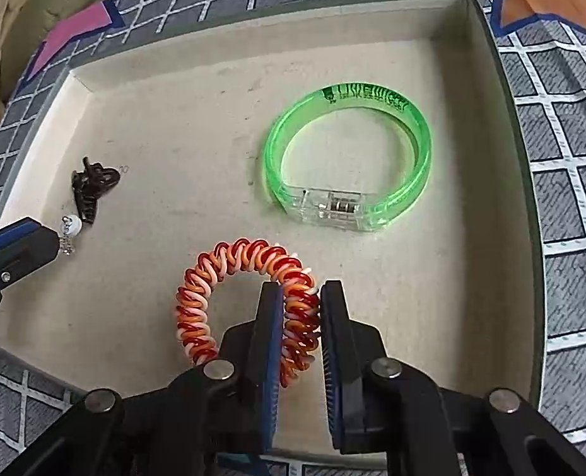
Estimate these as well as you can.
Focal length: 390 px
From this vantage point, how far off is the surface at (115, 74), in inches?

approximately 9.9 in

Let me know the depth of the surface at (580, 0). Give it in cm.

approximately 17.3 cm

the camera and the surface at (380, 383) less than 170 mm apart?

yes

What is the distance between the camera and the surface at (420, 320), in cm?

approximately 14.2 cm

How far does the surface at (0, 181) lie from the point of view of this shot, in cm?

approximately 28.5 cm

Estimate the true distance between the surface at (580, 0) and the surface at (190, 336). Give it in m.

approximately 0.303 m

